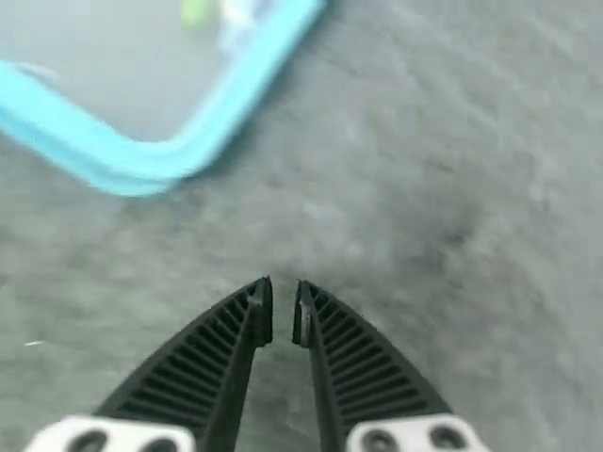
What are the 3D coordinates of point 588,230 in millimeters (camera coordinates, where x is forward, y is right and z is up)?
(181, 118, -2)

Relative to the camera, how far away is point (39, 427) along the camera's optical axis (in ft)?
0.410

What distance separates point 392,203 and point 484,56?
0.273ft

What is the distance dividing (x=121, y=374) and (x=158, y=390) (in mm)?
55

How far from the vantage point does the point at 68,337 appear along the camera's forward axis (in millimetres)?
131

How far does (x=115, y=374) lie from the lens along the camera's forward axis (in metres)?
0.132

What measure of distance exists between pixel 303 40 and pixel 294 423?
14.2 cm

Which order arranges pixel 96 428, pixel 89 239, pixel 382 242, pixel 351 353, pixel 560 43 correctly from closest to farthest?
pixel 96 428 < pixel 351 353 < pixel 89 239 < pixel 382 242 < pixel 560 43

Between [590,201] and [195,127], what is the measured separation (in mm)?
165

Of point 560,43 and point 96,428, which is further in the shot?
point 560,43

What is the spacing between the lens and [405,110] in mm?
173

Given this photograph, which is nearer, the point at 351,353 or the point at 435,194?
the point at 351,353

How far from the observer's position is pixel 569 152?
0.186 m

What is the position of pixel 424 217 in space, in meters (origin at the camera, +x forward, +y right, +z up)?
(0.165, 0.044, 0.004)

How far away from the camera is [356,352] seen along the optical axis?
100mm

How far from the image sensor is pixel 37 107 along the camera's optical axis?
132 millimetres

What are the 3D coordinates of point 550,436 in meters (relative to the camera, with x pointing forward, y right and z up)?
(0.159, 0.090, -0.079)

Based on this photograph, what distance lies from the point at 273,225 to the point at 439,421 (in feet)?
0.297

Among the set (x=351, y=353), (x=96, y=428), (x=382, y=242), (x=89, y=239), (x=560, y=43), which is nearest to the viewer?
(x=96, y=428)

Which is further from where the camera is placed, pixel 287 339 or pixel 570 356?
pixel 570 356

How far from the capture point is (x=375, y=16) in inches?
7.07

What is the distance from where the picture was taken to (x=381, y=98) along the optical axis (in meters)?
0.172

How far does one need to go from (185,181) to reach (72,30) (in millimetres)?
67
